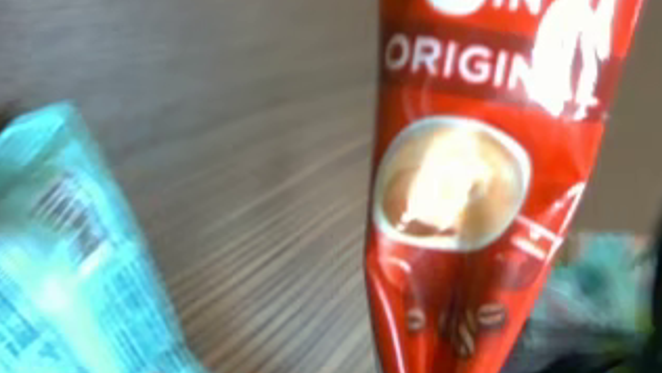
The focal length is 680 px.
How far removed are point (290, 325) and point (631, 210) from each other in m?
0.67

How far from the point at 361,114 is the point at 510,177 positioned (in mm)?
289

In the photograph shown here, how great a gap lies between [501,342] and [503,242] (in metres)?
0.01

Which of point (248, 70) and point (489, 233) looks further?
point (248, 70)

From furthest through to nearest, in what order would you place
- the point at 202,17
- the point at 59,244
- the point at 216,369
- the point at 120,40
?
the point at 216,369
the point at 202,17
the point at 120,40
the point at 59,244

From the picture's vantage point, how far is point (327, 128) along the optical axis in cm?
33.8

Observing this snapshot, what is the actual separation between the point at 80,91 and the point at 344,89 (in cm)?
15.5

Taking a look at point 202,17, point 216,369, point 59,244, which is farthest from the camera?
point 216,369

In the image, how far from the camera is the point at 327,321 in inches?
13.87

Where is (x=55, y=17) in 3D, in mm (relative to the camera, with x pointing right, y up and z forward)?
(-78, 48, 211)

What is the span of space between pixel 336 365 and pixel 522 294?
29.8 cm

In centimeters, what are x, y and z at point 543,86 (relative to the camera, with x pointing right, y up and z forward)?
(2.5, 1.2, 7.9)

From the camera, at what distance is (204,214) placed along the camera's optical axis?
0.27 metres

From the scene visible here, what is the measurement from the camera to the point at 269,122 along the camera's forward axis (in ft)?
0.98

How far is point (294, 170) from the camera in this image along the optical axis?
31.7 centimetres

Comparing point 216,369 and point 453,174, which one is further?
point 216,369

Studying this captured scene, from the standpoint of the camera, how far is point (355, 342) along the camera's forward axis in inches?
14.90

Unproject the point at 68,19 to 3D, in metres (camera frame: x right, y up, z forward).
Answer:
(-0.076, 0.049, 0.214)

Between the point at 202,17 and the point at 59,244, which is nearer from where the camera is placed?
the point at 59,244

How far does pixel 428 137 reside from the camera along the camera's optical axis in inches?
3.24

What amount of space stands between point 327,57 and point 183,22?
9.6cm

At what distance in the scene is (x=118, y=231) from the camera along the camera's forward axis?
0.674 ft

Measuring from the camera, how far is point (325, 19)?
32.9 centimetres
